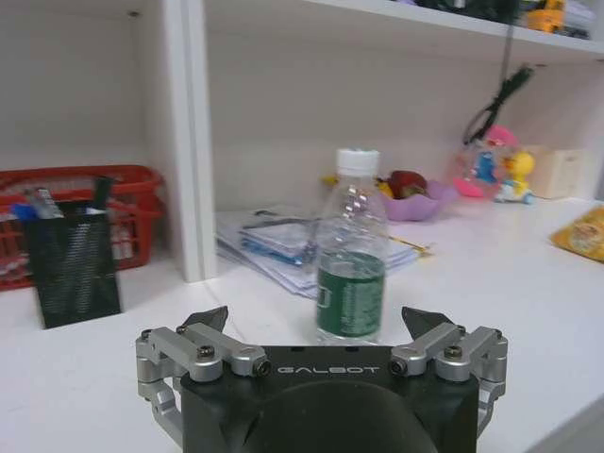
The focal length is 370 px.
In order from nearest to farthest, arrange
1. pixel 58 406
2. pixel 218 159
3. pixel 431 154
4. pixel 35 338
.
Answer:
pixel 58 406
pixel 35 338
pixel 218 159
pixel 431 154

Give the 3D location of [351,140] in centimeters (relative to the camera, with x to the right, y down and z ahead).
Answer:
(11.5, -18.6, 77.1)

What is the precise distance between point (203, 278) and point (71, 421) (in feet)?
0.766

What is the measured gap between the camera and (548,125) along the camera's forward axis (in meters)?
1.010

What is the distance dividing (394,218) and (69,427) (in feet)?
1.964

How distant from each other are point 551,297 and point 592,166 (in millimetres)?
665

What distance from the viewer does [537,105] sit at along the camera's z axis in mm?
990

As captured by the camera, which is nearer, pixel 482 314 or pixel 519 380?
pixel 519 380

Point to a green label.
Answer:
(351,300)

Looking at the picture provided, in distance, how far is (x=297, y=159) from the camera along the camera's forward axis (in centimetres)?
73.1

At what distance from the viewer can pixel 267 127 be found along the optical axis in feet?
2.244

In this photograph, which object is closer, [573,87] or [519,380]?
[519,380]

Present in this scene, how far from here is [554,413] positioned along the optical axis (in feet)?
0.956

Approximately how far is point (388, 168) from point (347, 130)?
0.142 metres

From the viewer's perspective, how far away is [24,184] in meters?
0.517

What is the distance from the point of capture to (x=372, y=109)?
0.769 m

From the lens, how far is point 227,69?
0.622 metres

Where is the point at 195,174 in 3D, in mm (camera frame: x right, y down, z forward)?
(-116, -64, 426)
